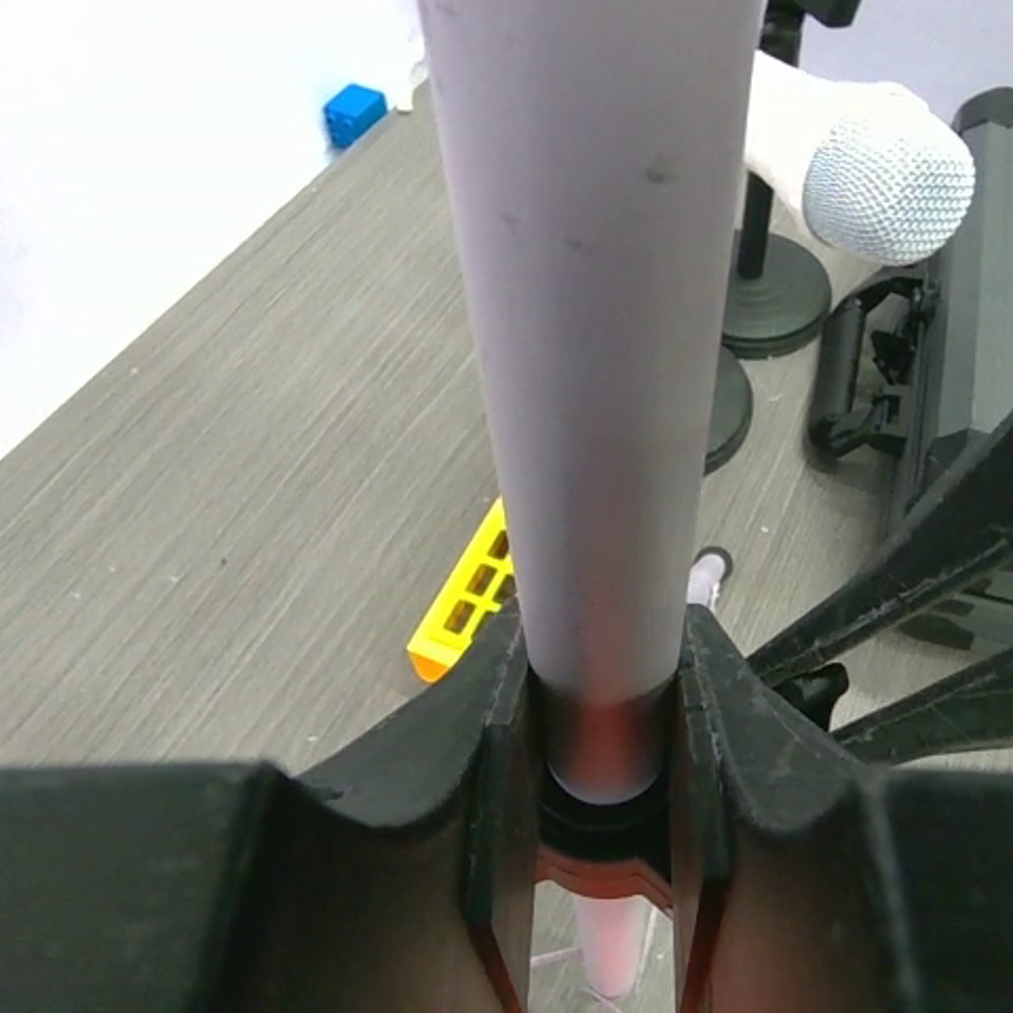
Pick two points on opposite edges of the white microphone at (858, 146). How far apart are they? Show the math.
Actual size ≈ 4.6 cm
Edges: (835, 248), (873, 83)
Size in pixels = √((873 - 835)² + (248 - 83)²) = 169 px
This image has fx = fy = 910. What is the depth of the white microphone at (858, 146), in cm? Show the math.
Depth = focal length × actual size / size in pixels = 910 × 4.6 / 169 = 24.8 cm
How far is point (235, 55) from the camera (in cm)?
60.8
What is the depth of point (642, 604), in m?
0.094
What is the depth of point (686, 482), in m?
0.082
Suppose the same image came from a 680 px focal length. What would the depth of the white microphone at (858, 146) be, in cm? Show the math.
Depth = focal length × actual size / size in pixels = 680 × 4.6 / 169 = 18.5 cm
